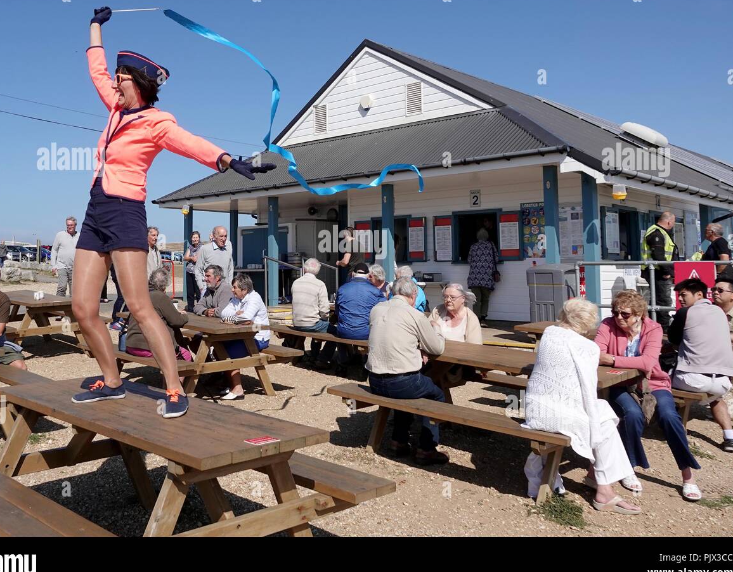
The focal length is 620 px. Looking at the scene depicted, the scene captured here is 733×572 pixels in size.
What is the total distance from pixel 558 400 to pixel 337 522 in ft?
5.21

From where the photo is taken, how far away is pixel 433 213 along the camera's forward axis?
43.0ft

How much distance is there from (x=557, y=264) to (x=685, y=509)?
6191mm

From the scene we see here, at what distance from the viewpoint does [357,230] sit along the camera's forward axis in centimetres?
1412

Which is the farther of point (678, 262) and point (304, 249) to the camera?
point (304, 249)

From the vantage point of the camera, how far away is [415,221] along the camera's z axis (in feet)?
43.9

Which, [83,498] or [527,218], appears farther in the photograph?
[527,218]

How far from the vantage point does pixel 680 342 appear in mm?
5395

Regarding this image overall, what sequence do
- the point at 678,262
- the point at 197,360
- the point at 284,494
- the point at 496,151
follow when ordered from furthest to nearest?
the point at 496,151, the point at 678,262, the point at 197,360, the point at 284,494

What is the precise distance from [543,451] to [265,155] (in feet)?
51.5

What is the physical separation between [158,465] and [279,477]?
84.4 inches

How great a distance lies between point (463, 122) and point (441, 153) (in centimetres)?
192

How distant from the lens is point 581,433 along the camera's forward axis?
3.95 metres

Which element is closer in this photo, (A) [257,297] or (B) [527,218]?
(A) [257,297]

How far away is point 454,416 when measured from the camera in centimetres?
429

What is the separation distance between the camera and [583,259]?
35.5ft

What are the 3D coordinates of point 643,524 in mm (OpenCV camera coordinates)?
(1670, 1440, 3799)

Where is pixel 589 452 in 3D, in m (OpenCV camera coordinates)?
(1.40, 1.05, 3.95)

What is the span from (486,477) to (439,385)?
1249mm

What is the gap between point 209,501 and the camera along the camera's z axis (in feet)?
9.58

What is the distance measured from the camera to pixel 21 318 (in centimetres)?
1014

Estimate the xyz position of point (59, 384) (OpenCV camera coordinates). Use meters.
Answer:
(-1.88, 0.60, 3.75)

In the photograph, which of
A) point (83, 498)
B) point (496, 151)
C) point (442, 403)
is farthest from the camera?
point (496, 151)
